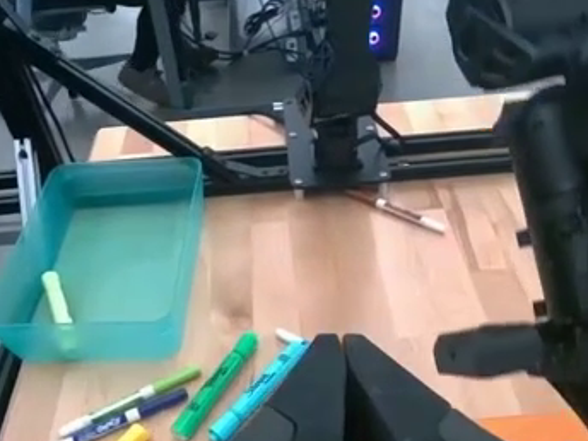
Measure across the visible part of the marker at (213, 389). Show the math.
Actual size ≈ 12.2 cm
Endpoints: (176, 438), (256, 335)
Size in pixels = √((256 - 176)² + (438 - 335)²) = 130 px
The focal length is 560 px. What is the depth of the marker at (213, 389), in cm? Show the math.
Distance = focal length × actual size / size in pixels = 560 × 12.2 / 130 = 52.6 cm
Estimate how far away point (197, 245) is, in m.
0.649
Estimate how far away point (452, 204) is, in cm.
68.1
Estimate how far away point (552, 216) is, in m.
0.278
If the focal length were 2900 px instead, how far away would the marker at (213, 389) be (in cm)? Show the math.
Distance = focal length × actual size / size in pixels = 2900 × 12.2 / 130 = 272.2 cm
